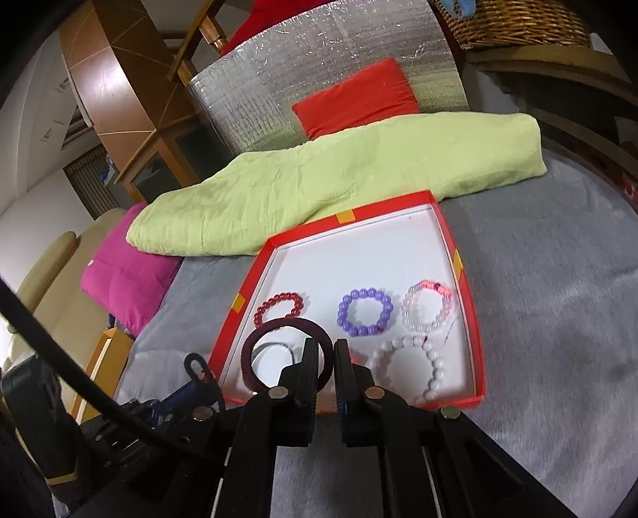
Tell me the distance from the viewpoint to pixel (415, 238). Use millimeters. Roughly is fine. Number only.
279
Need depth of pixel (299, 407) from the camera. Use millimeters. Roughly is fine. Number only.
73
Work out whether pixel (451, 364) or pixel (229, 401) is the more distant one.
pixel (229, 401)
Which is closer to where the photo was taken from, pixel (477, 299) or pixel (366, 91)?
pixel (477, 299)
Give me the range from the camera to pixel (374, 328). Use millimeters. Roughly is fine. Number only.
214
